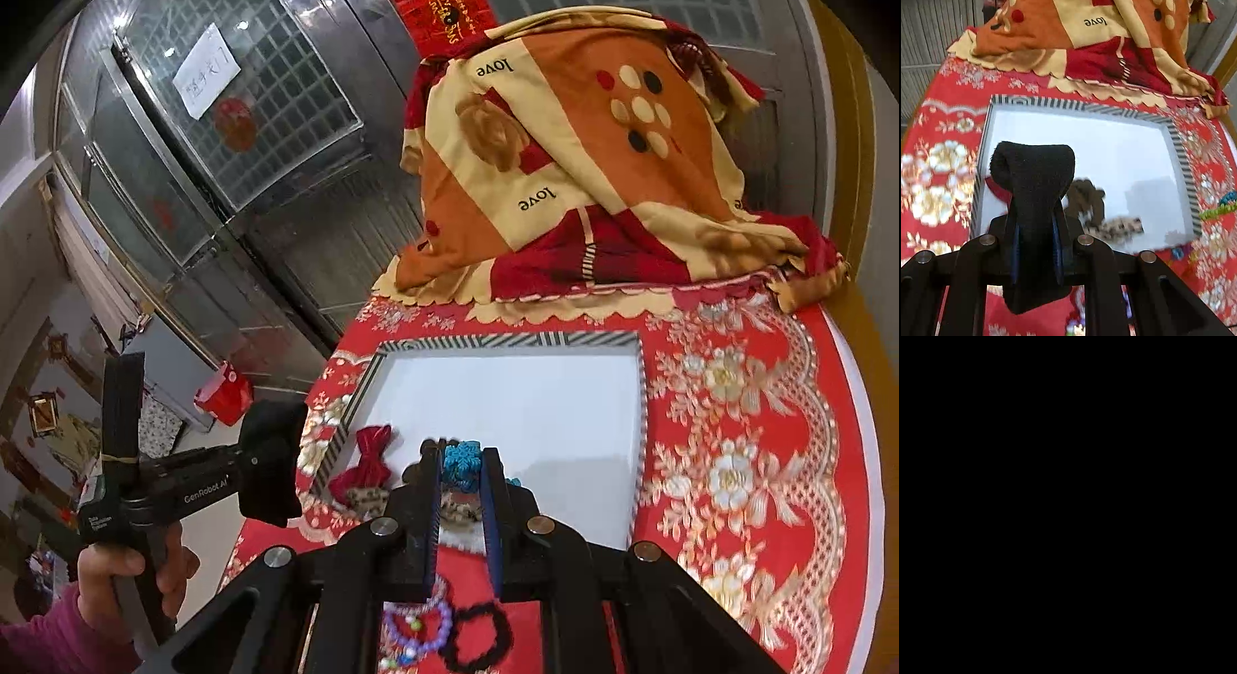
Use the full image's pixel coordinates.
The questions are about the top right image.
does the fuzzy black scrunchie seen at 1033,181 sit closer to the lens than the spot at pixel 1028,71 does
Yes.
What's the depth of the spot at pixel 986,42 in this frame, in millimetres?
Estimated at 358 millimetres.
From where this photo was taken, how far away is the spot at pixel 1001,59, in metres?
Its depth is about 0.366 metres.
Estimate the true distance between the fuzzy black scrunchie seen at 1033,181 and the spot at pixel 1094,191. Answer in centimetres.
That's roughly 17.0 centimetres.
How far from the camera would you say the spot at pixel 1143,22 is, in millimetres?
Close to 380 millimetres.
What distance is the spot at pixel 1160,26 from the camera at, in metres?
Its depth is about 0.413 metres.
